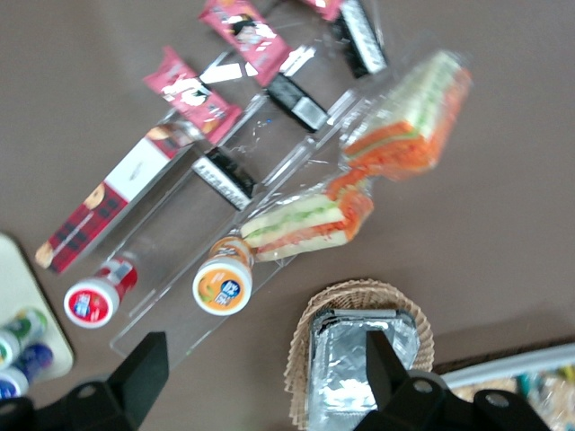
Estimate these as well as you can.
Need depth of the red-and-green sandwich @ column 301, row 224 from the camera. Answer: 315 mm
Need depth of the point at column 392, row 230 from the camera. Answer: 560 mm
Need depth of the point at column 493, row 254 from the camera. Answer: 576 mm
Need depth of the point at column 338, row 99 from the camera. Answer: 505 mm
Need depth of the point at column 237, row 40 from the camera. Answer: 421 mm
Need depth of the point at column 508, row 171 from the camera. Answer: 542 mm
